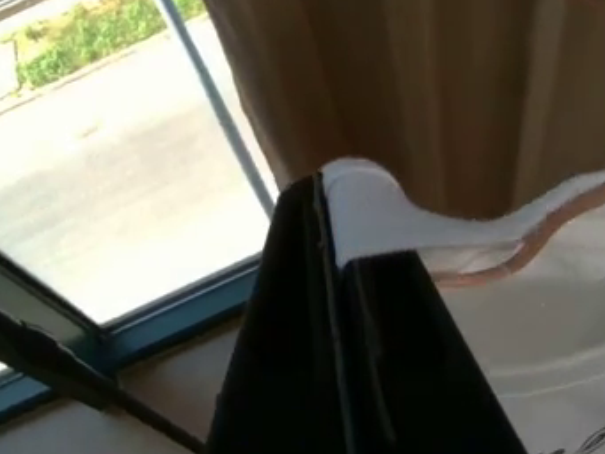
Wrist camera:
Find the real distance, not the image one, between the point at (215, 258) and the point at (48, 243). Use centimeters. About 40.7 cm, straight-line.
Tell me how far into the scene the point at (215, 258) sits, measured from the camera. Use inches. 57.4 in or so.
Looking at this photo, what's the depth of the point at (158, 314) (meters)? Looks like 1.509 m.
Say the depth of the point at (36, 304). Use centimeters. It's roughly 121.7 cm from the lens.
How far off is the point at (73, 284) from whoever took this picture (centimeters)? 134.1 cm from the camera.
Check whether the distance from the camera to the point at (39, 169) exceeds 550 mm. Yes.
